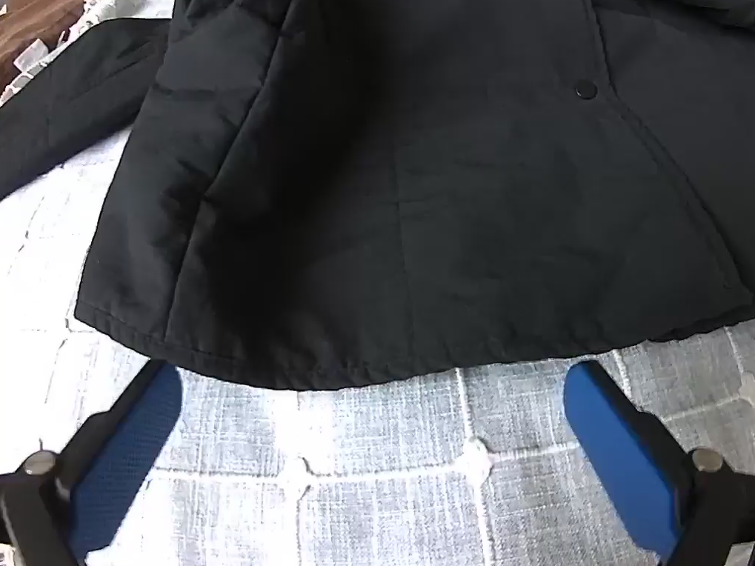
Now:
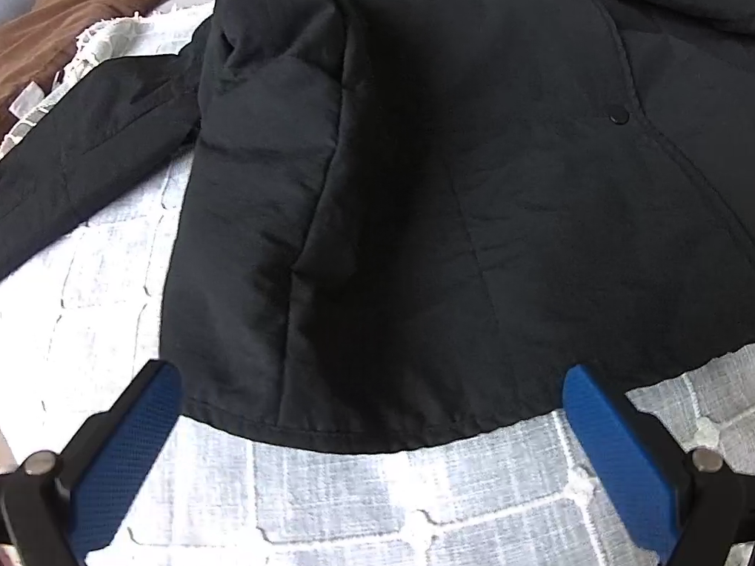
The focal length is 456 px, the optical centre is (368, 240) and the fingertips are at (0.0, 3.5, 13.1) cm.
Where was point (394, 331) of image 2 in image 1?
[300, 270]
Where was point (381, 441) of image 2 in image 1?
[265, 375]
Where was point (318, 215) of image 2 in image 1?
[234, 148]
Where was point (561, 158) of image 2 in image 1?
[512, 123]
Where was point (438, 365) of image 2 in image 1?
[336, 308]
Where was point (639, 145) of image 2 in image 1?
[601, 119]
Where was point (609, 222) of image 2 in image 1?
[550, 187]
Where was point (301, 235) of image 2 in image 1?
[215, 165]
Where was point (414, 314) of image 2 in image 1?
[324, 256]
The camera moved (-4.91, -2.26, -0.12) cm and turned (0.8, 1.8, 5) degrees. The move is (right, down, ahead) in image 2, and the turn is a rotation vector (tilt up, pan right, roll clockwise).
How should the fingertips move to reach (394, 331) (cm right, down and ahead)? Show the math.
In image 1: (300, 270)
Lens distortion: small
Corrected for the turn = (300, 270) rotated by (-0.8, -1.8, -5) degrees = (288, 283)
Parallax in x = 288 - 394 = -106 px
Pixels from centre = 288 - 368 = -80 px
Depth = (focal length · move right - pixels from centre · move ahead) / parallax = (456 · (-4.91) - (-80) · (-0.12)) / (-106) = (-2238.96 - 9.6) / (-106) = -2248.56 / (-106) = 21.2 cm
Right of the camera = (x - centre x) · depth / focal length = (394 - 368) · 21.2 / 456 = 1.2 cm
Down from the camera = (y - centre y) · depth / focal length = (331 - 240) · 21.2 / 456 = 4.2 cm
From the fingertips = (right, down, depth) - fingertips = (1.2, 4.2, 21.2) - (0.0, 3.5, 13.1) = (1.2, 0.7, 8.1) cm
Between the fingers? no
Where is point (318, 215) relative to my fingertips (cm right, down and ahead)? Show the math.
In image 1: (234, 148)
Lens distortion: small
Corrected for the turn = (234, 148) rotated by (-0.8, -1.8, -5) degrees = (211, 166)
Parallax in x = 211 - 318 = -107 px
Pixels from centre = 211 - 368 = -157 px
Depth = (focal length · move right - pixels from centre · move ahead) / parallax = (456 · (-4.91) - (-157) · (-0.12)) / (-107) = (-2238.96 - 18.84) / (-107) = -2257.8 / (-107) = 21.1 cm
Right of the camera = (x - centre x) · depth / focal length = (318 - 368) · 21.1 / 456 = -2.3 cm
Down from the camera = (y - centre y) · depth / focal length = (215 - 240) · 21.1 / 456 = -1.2 cm
From the fingertips = (right, down, depth) - fingertips = (-2.3, -1.2, 21.1) - (0.0, 3.5, 13.1) = (-2.3, -4.7, 8.0) cm
Between the fingers? no
